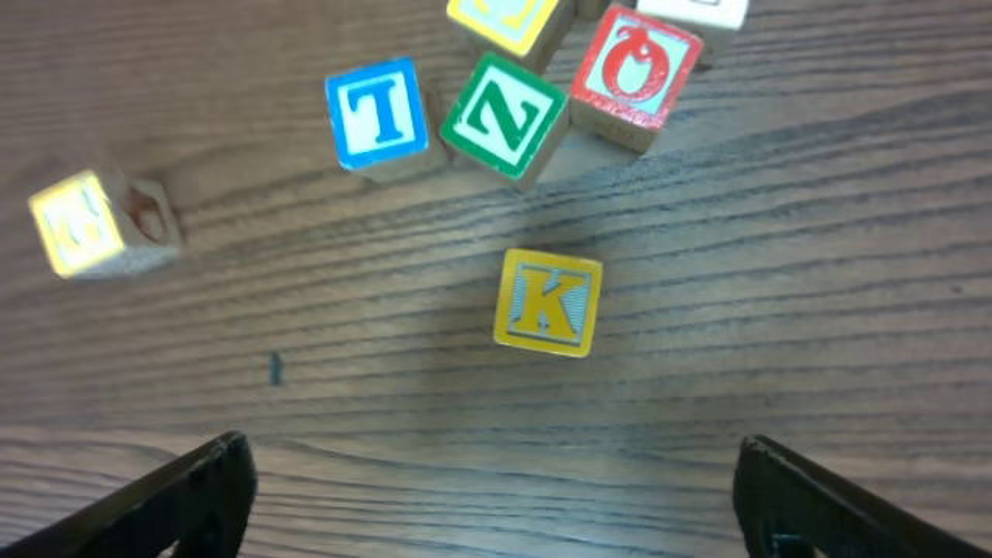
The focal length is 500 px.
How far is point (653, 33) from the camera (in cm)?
14.4
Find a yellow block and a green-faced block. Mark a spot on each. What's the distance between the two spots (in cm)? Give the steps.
Yellow block: at (549, 285), depth ≈ 15.2 cm
Green-faced block: at (504, 126), depth ≈ 15.2 cm
Difference across the image ≈ 5.0 cm
Depth difference = 15.2 − 15.2 = 0.0 cm
Straight-line distance = √(difference across the image² + depth difference²) = √(5.0² + 0.0²) = 5.0 cm
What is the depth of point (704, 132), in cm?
17.2
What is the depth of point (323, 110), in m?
0.194
